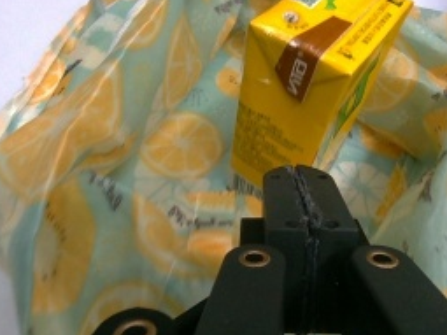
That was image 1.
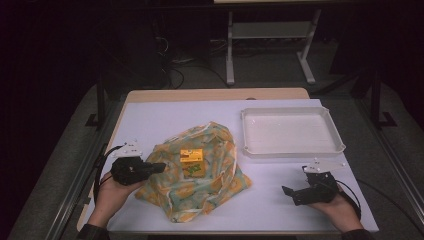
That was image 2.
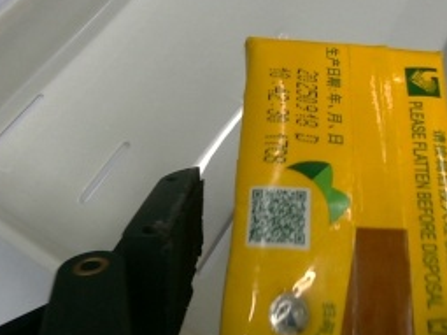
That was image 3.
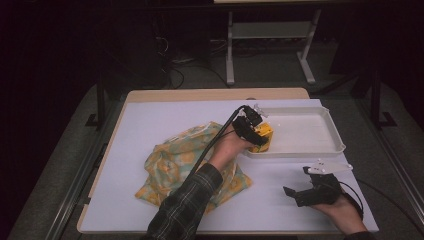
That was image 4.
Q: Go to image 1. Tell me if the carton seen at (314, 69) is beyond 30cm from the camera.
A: No.
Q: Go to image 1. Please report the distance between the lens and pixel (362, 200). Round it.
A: Its depth is about 22cm.
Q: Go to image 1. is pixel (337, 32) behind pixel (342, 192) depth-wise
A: No.
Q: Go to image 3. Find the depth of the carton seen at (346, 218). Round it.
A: Looks like 6cm.
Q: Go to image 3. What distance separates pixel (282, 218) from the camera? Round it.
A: It's about 6cm away.
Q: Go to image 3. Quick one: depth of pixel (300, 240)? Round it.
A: About 6cm from the camera.
